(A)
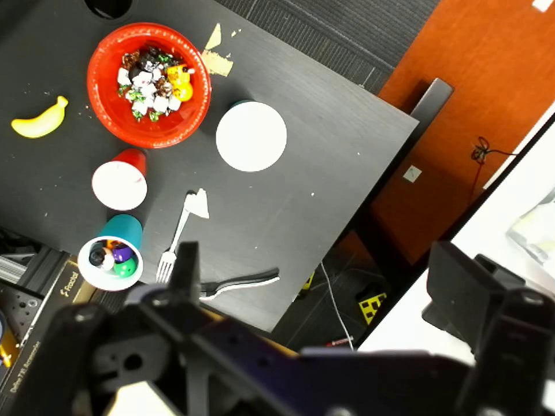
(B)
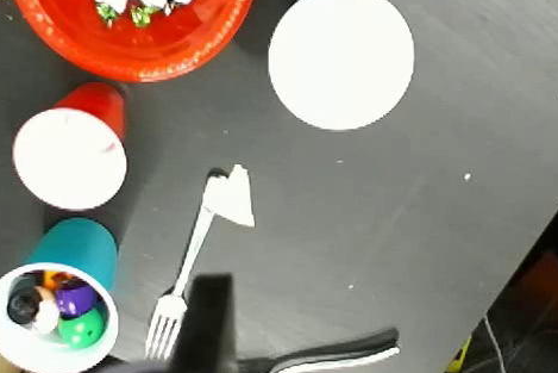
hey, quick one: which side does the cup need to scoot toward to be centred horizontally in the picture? right
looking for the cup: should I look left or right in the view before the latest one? left
